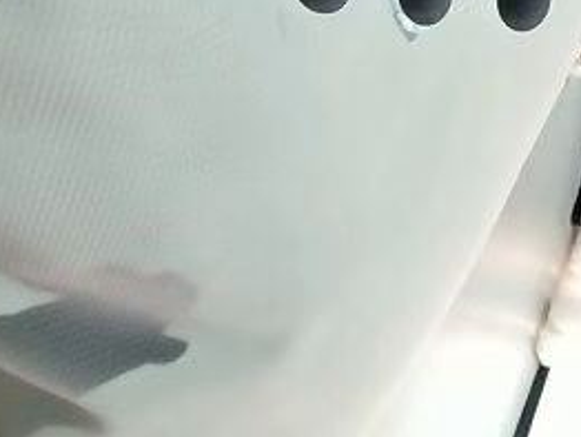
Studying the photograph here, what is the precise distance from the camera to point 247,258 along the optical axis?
0.270m

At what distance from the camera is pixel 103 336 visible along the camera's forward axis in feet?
0.925

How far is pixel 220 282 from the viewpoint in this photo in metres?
0.273

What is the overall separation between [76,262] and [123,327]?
1.37 inches

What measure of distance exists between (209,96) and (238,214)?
0.051 meters

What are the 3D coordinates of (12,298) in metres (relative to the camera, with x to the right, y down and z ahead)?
(-0.091, 0.026, 0.271)

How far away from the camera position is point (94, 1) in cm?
18.6

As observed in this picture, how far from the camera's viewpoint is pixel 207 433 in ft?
1.067

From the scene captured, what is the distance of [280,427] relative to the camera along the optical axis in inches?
13.23

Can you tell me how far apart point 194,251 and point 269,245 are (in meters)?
0.027

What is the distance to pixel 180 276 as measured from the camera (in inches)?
10.44

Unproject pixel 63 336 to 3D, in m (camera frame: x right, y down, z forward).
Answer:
(-0.078, 0.041, 0.282)

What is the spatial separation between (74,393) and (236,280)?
81 mm

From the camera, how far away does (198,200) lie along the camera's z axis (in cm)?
24.6

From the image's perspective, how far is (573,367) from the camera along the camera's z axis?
1.998 metres

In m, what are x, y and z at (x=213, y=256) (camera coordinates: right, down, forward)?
(-0.026, 0.013, 0.264)
